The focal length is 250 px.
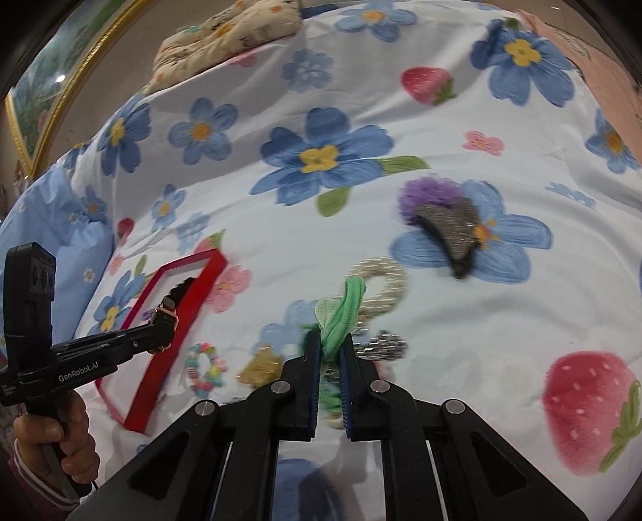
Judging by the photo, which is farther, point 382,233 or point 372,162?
point 372,162

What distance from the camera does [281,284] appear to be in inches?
10.04

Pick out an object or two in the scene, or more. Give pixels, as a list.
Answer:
- pillow (224, 32)
- colourful bead bracelet (204, 366)
- green hair tie (345, 310)

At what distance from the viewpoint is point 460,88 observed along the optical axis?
314 mm

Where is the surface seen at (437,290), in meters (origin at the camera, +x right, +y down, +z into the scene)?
(0.089, 0.012, 0.182)

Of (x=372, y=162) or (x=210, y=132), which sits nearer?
(x=372, y=162)

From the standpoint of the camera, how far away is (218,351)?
225 millimetres

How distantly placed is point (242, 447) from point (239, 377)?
0.137 m

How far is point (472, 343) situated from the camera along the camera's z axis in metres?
0.143

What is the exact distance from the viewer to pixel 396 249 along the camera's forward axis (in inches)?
9.03

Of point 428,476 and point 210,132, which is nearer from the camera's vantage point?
point 428,476

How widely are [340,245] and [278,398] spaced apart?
0.674 ft

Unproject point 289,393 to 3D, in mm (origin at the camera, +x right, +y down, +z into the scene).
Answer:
(-12, 38, 73)

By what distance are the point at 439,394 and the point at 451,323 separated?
2.10 inches

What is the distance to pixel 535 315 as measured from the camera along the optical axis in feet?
0.430

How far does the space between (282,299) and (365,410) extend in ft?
0.591

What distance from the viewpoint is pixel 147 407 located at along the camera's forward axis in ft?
0.611

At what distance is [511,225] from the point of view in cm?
19.4
